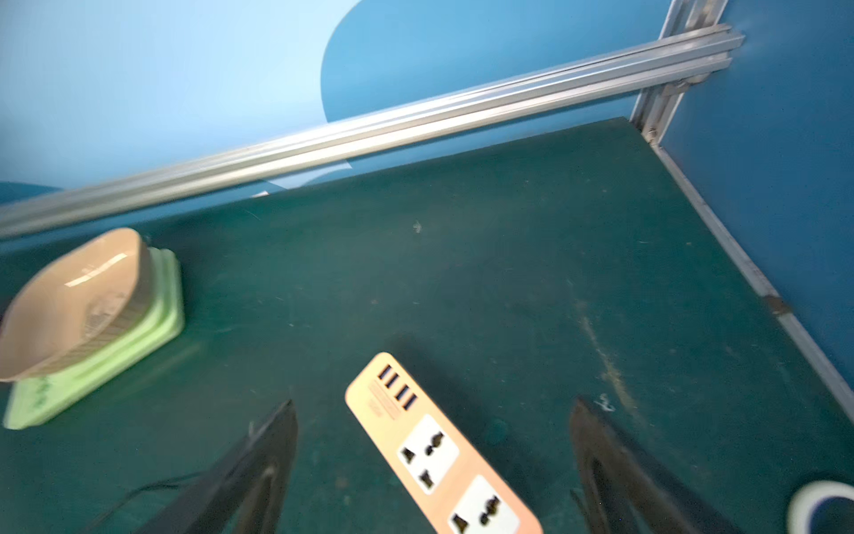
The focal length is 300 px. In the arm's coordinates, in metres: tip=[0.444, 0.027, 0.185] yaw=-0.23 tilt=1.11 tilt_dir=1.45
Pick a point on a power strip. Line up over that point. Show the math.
Power strip: pixel (439, 454)
Where the gripper would land: (470, 458)
Gap right in the image: about -0.022 m
Gap up in the image: about 0.002 m
Image right, in the arm's axes = (cos(yaw), sin(yaw)) = (cos(-0.23), sin(-0.23)) = (0.974, -0.228)
Image up, in the arm's axes = (-sin(yaw), cos(yaw)) = (0.228, 0.974)
Move = gap right * image right + gap up * image up = -0.022 * (0.974, -0.228) + 0.002 * (0.228, 0.974) = (-0.021, 0.007) m
Goal = tip + move = (0.444, 0.027) + (-0.021, 0.007) = (0.423, 0.034) m
Length of the move = sqrt((-0.021)^2 + 0.007^2) = 0.022 m
Lined up already (within 0.02 m)? 0.022 >= 0.02, so no
